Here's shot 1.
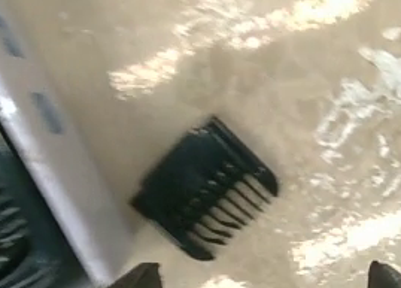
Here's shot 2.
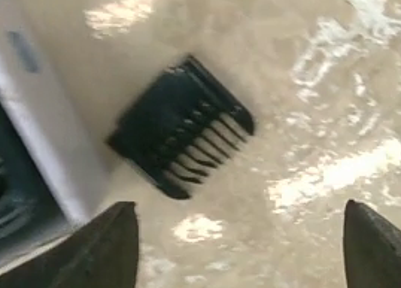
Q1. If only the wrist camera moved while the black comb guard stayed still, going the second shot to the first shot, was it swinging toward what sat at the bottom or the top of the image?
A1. the top

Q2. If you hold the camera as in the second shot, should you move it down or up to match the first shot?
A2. up

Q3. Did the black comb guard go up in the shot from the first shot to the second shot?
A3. yes

